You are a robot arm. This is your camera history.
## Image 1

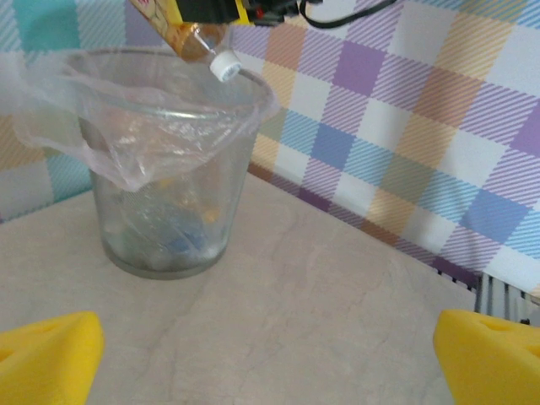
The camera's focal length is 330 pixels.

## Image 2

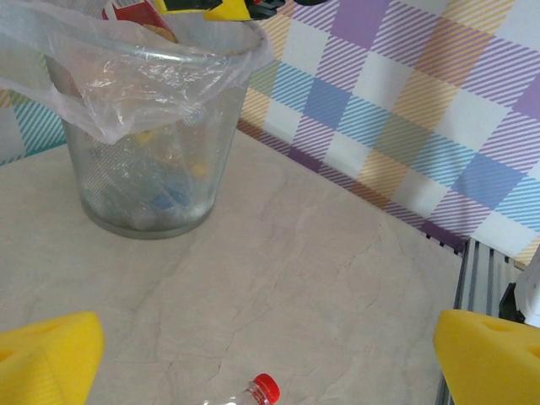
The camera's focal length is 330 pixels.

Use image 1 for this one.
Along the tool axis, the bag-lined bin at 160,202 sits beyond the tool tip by 12.3 in.
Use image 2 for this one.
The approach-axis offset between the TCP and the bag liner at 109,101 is 9.6 in.
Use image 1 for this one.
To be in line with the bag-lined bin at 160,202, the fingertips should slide 5.2 in to the left.
